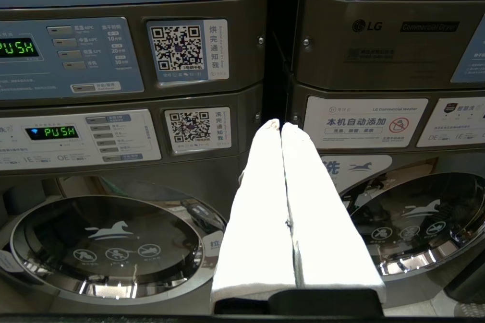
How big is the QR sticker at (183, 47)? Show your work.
Actual size ≈ 6.2 cm
Edges: (155, 49), (202, 46)
Size in the image = √((202 − 155)² + (49 − 46)²) = 47 px
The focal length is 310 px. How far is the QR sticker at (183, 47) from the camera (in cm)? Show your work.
Distance = focal length × actual size ÷ size in the image = 310 × 6.2 ÷ 47 = 40.9 cm
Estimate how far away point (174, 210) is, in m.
0.668
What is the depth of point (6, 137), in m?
0.480
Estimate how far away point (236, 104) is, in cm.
49.8
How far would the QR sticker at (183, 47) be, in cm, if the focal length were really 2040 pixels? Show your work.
Distance = focal length × actual size ÷ size in the image = 2040 × 6.2 ÷ 47 = 269.1 cm
